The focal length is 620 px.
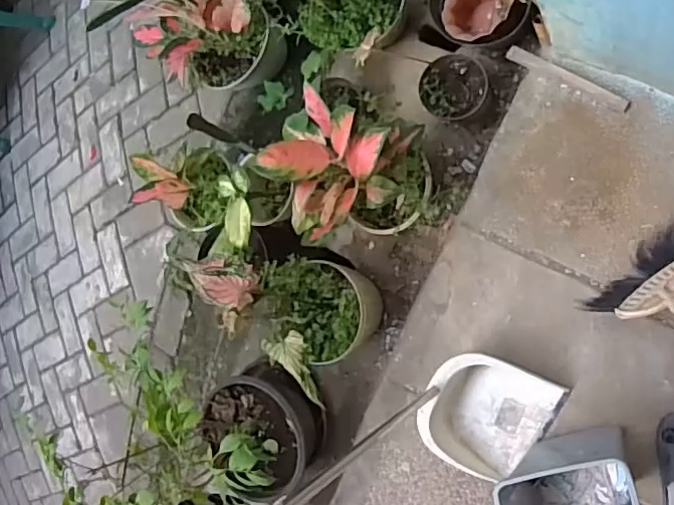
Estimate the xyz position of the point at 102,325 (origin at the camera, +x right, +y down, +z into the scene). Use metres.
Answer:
(-0.778, 0.204, 1.910)

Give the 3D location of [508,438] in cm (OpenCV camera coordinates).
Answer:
(34.8, 38.7, 120.7)

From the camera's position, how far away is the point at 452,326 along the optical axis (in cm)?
127.2

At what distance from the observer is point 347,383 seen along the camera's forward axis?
1.493 m

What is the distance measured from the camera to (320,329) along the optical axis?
4.315 ft

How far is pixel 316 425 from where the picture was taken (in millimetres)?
1474

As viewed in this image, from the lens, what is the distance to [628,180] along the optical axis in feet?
3.622

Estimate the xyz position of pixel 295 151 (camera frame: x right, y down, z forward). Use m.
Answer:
(-0.086, -0.195, 1.204)

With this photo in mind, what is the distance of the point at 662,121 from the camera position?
107.9 centimetres

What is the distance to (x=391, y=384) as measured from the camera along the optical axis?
1351 millimetres

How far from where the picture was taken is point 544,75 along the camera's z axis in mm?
1197

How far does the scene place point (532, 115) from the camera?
1.209m
